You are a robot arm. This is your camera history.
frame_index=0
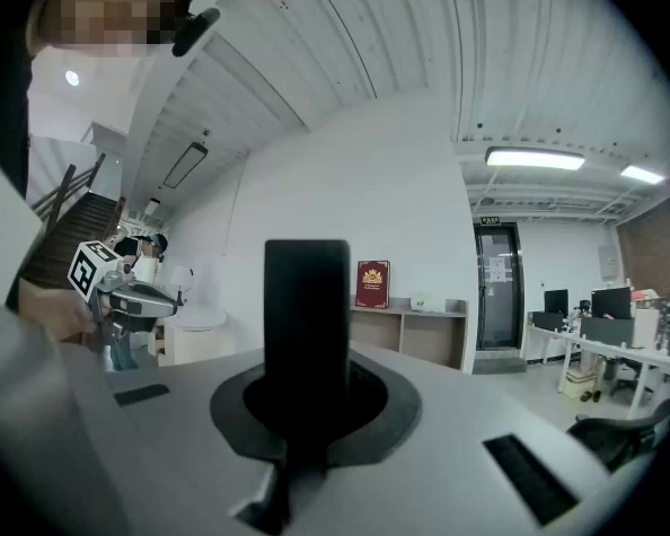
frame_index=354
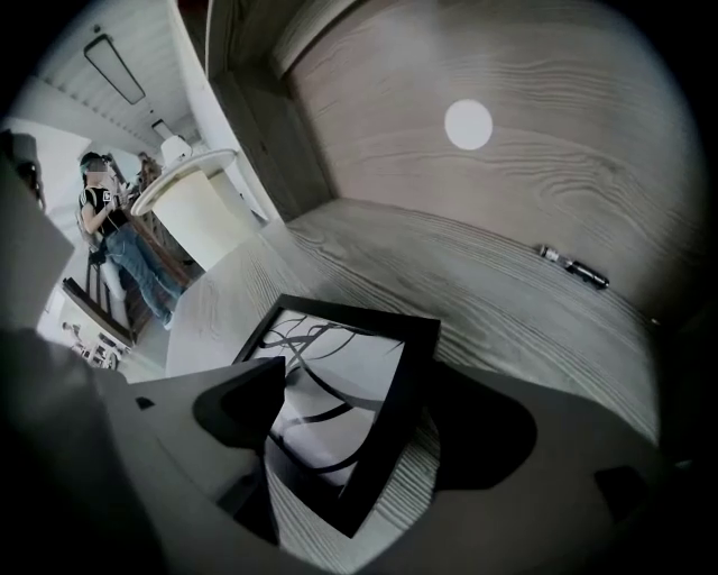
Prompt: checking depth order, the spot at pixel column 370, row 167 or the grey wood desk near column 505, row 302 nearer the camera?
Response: the grey wood desk near column 505, row 302

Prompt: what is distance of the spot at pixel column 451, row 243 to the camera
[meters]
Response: approximately 0.17 metres

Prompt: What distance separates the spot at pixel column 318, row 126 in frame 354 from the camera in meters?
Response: approximately 0.25 metres

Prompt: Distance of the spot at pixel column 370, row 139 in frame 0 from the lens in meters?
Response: approximately 1.00 metres

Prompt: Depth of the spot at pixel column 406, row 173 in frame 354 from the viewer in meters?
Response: approximately 0.20 metres

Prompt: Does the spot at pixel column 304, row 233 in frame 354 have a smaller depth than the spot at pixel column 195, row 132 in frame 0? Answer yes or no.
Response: yes

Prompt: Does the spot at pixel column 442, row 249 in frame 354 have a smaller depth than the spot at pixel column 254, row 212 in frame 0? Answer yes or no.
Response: yes

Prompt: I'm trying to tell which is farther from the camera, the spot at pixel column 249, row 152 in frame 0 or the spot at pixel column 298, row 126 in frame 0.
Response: the spot at pixel column 249, row 152 in frame 0

